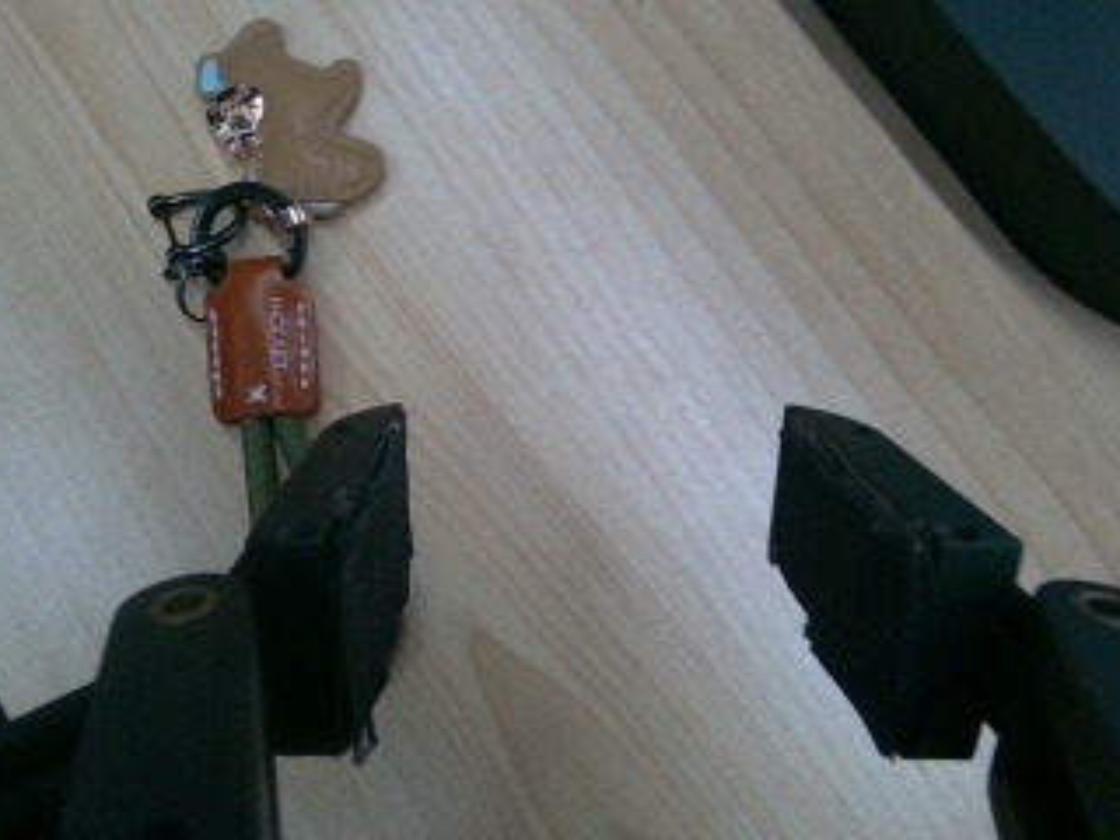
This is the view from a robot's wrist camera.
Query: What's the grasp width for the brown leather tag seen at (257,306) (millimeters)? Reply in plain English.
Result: To grasp the brown leather tag seen at (257,306), the gripper must open about 25 millimeters.
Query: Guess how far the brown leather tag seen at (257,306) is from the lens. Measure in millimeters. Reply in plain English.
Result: The brown leather tag seen at (257,306) sits 177 millimeters from the camera.
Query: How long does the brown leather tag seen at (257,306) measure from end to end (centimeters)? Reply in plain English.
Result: Measured end to end, the brown leather tag seen at (257,306) is approximately 3.7 centimeters.
